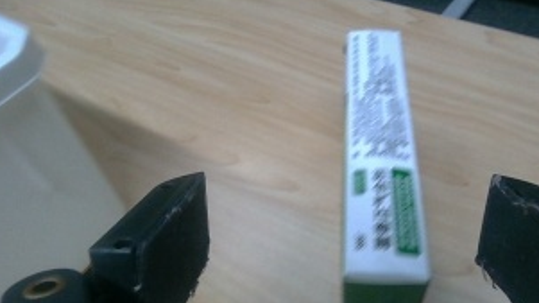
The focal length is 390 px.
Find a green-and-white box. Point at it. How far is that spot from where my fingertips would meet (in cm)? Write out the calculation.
Where the fingertips would meet: at (336, 203), depth ≈ 11.2 cm
Green-and-white box: at (382, 199), depth ≈ 13.8 cm
Ahead = object depth - fingertip depth = 13.8 - 11.2 = 2.6 cm
Right of the fingertips ≈ 1.8 cm
Down from the fingertips ≈ 0.0 cm
Straight-line distance = √(ahead² + right² + down²) = √(2.6² + 1.8² + 0.0²) = 3.2 cm
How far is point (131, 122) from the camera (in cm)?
30.9
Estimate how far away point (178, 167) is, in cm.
27.7
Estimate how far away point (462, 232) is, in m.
0.23
